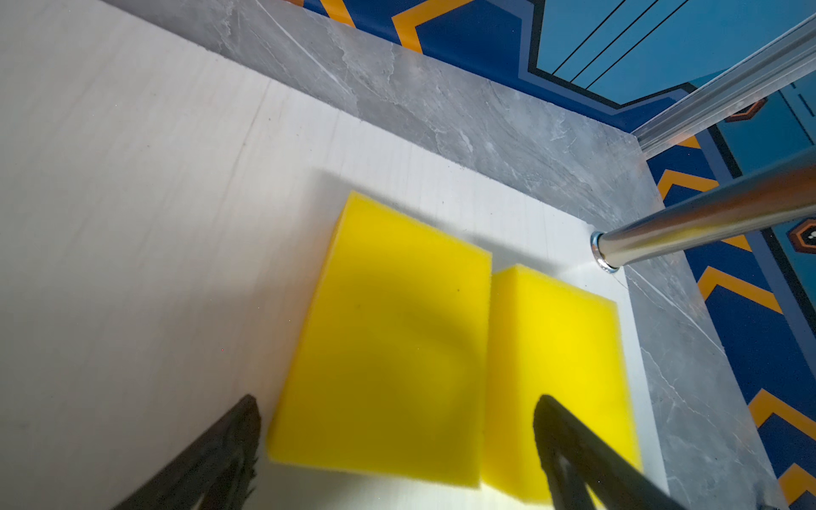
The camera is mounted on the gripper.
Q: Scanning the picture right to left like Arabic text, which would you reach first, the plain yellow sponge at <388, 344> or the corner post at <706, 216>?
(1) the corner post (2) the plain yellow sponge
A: 1
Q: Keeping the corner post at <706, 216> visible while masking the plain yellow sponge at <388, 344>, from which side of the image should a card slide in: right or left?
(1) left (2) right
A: 1
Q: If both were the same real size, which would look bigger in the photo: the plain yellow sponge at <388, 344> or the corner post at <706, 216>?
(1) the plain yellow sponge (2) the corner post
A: 1
